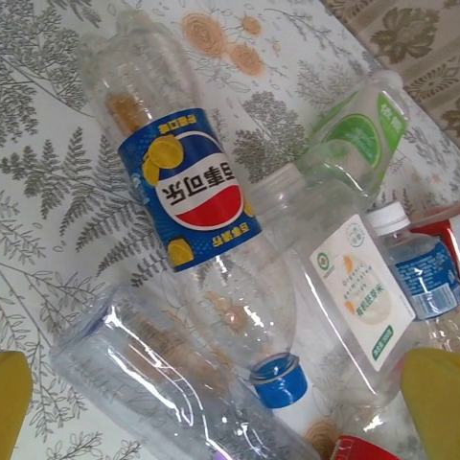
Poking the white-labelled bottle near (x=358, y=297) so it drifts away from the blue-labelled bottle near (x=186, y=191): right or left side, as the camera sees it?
left
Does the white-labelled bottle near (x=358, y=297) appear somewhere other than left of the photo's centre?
yes
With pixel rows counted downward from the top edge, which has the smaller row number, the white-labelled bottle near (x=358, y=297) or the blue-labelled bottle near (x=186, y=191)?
the blue-labelled bottle
